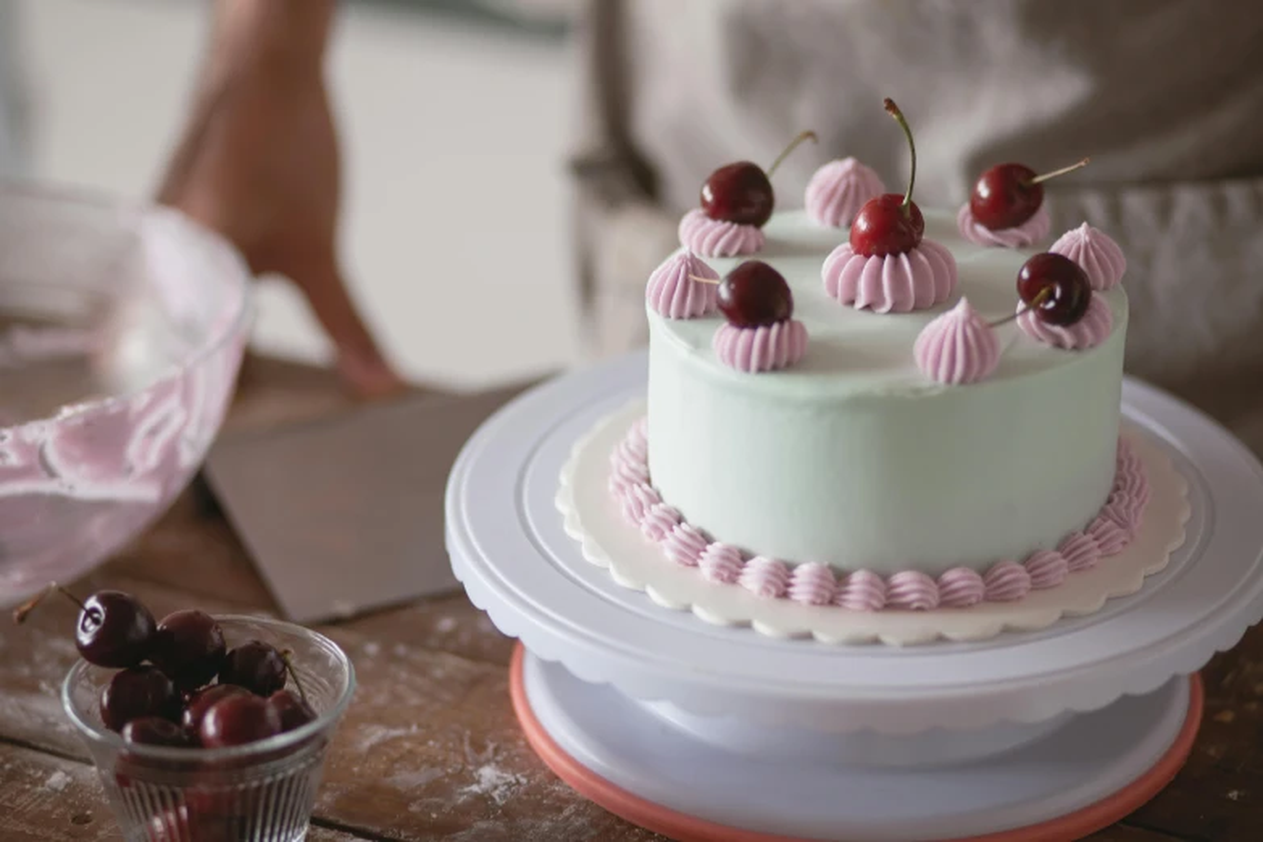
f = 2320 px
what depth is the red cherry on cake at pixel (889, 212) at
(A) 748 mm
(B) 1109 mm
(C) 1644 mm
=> A
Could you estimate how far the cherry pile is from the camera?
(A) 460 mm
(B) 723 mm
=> B
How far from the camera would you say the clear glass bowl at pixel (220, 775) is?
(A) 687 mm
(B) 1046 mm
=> A
